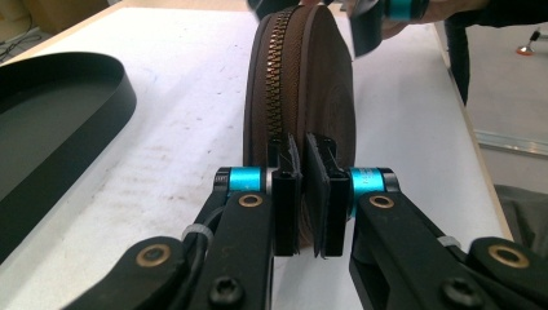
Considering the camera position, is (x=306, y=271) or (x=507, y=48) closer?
(x=306, y=271)

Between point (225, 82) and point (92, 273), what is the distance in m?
0.205

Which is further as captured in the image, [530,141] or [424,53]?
[530,141]

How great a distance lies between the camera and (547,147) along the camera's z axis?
0.993 meters

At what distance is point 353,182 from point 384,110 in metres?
0.186

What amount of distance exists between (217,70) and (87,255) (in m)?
0.219

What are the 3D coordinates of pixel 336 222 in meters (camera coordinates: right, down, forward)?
(0.019, 0.020, 0.083)

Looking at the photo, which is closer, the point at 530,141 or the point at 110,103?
the point at 110,103

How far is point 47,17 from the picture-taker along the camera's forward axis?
1.947m

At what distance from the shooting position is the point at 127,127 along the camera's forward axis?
24.9 centimetres

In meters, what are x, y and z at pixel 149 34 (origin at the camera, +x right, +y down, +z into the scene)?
(-0.177, -0.171, 0.395)

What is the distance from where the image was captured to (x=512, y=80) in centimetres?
129.5

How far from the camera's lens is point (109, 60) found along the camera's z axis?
0.283m

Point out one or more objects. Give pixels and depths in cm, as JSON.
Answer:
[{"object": "brass zipper", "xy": [278, 52], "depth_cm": 10.2}, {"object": "brown pouch", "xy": [300, 83], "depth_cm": 10.0}]

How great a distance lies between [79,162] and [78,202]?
0.032 metres

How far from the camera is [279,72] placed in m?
0.100

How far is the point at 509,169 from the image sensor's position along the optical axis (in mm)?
938

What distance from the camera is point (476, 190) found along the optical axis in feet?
0.607
